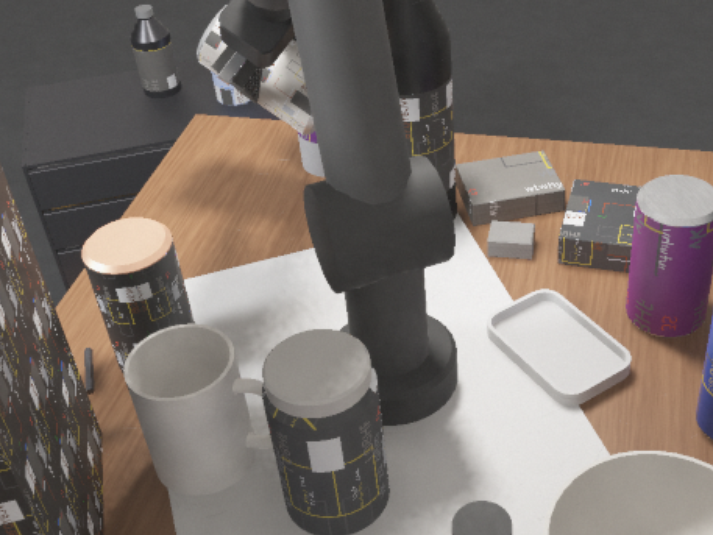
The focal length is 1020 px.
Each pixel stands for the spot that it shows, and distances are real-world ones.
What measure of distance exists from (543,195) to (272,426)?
0.411 m

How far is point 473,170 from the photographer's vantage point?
3.228 feet

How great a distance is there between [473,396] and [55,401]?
306mm

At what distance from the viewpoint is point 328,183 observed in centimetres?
68.9

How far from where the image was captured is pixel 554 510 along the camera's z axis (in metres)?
0.635

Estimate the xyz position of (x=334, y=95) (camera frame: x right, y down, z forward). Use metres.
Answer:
(-0.013, -0.108, 0.649)

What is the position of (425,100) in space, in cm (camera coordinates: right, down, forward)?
(5.8, -14.1, 86.1)

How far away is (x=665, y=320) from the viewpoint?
80.3cm

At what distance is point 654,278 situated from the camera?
2.567 ft

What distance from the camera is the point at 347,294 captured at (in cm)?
73.8

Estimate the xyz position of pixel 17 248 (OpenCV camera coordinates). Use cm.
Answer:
(-20.5, -1.1, 64.5)

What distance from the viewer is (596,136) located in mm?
2496

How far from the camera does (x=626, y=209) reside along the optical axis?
35.64 inches

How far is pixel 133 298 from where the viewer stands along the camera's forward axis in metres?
0.772

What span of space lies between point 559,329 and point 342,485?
0.852ft
